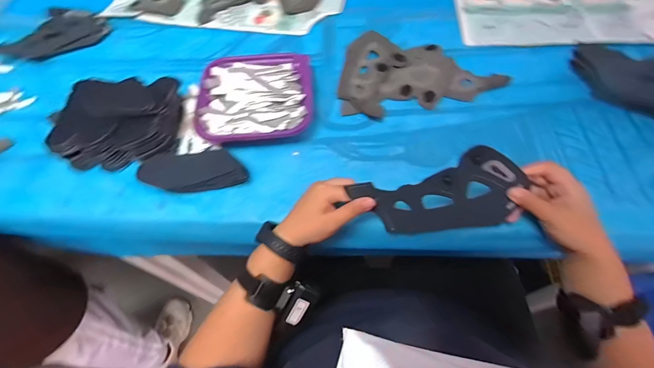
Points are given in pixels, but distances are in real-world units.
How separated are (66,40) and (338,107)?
627 mm

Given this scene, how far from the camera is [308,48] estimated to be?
2.094ft

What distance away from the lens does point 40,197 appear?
0.490 m

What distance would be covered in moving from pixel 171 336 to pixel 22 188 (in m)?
0.693

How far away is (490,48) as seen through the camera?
60.8 centimetres

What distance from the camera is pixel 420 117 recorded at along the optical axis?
53.3cm

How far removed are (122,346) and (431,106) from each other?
0.888m

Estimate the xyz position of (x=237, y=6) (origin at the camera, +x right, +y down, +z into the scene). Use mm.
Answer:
(-207, -409, 735)

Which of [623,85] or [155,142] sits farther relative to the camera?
[623,85]

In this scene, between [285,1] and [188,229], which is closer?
[188,229]

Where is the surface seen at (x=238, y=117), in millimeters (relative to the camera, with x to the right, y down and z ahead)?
(-141, -106, 506)

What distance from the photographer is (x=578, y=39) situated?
0.600m

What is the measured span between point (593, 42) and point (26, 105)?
1.070 metres

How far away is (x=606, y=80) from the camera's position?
59.3cm

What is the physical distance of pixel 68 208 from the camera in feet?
1.578

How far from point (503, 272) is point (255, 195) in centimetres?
43.5

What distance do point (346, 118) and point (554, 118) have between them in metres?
0.345

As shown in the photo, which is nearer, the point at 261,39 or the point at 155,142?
the point at 155,142

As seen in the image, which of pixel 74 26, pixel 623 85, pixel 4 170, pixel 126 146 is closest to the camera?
pixel 126 146

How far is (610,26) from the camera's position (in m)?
0.643

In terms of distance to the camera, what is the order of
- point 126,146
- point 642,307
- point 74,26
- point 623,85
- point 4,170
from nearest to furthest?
1. point 642,307
2. point 126,146
3. point 4,170
4. point 623,85
5. point 74,26

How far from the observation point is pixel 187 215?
465mm

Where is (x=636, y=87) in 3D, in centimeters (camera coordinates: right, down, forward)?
(54.7, -17.0, 56.3)
